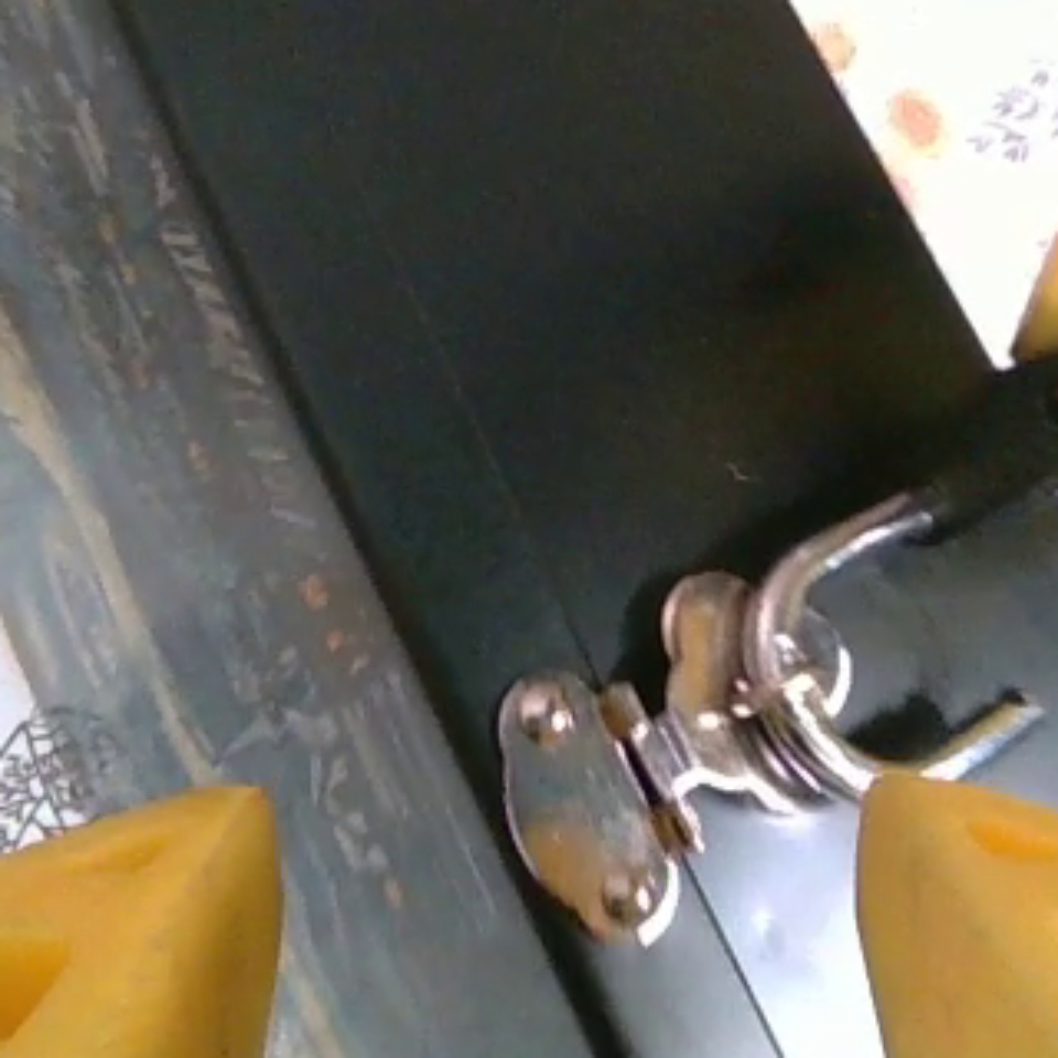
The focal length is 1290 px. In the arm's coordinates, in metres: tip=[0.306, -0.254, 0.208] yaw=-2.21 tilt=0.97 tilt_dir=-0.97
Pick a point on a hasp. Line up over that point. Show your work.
Hasp: at (590, 801)
Going straight down, the gripper lands at: (496, 854)
Gap right in the image ≈ 0.007 m
Gap up in the image ≈ 0.004 m
Image right, in the arm's axes = (cos(yaw), sin(yaw)) = (cos(-2.21), sin(-2.21)) = (-0.597, -0.803)
Image up, in the arm's axes = (-sin(yaw), cos(yaw)) = (0.803, -0.597)
Move = gap right · image right + gap up · image up = 0.007 · (-0.597, -0.803) + 0.004 · (0.803, -0.597) = (-0.001, -0.008) m
Goal = tip + move = (0.306, -0.254) + (-0.001, -0.008) = (0.305, -0.262) m
Distance to move = √((-0.001)² + (-0.008)²) = 0.008 m
Lined up already (within 0.02 m)? 0.008 < 0.02, so yes
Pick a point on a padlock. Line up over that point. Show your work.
Padlock: at (1036, 438)
Going straight down, the gripper lands at: (496, 854)
Gap right in the image ≈ 0.045 m
Gap up in the image ≈ 0.036 m
Image right, in the arm's axes = (cos(yaw), sin(yaw)) = (cos(-2.21), sin(-2.21)) = (-0.597, -0.803)
Image up, in the arm's axes = (-sin(yaw), cos(yaw)) = (0.803, -0.597)
Move = gap right · image right + gap up · image up = 0.045 · (-0.597, -0.803) + 0.036 · (0.803, -0.597) = (0.002, -0.058) m
Goal = tip + move = (0.306, -0.254) + (0.002, -0.058) = (0.308, -0.312) m
Distance to move = √(0.002² + (-0.058)²) = 0.058 m
Lined up already (within 0.02 m)? 0.058 ≥ 0.02, so no
